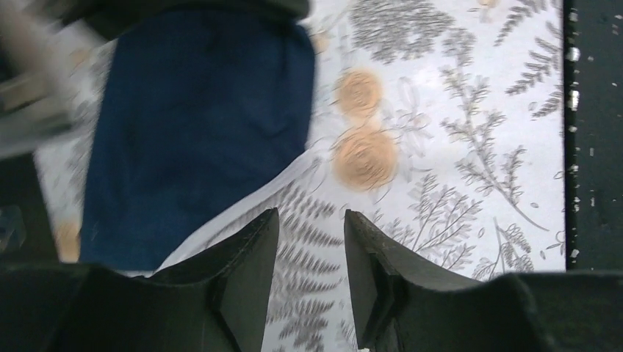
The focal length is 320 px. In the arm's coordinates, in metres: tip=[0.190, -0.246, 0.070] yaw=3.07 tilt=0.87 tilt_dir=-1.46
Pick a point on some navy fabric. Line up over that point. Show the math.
Navy fabric: at (206, 113)
Going straight down, the gripper lands at: (327, 205)
Offset right in the image ≈ -0.083 m
Offset up in the image ≈ 0.061 m
Image right, in the arm's axes = (cos(yaw), sin(yaw)) = (cos(3.07), sin(3.07)) = (-0.997, 0.072)
Image up, in the arm's axes = (-sin(yaw), cos(yaw)) = (-0.072, -0.997)
Move = offset right × image right + offset up × image up = -0.083 × (-0.997, 0.072) + 0.061 × (-0.072, -0.997) = (0.078, -0.067) m
Goal = tip + move = (0.190, -0.246) + (0.078, -0.067) = (0.268, -0.313) m
Distance to move = √(0.078² + (-0.067)²) = 0.103 m
Lined up before the move (within 0.02 m)? 0.103 ≥ 0.02, so no
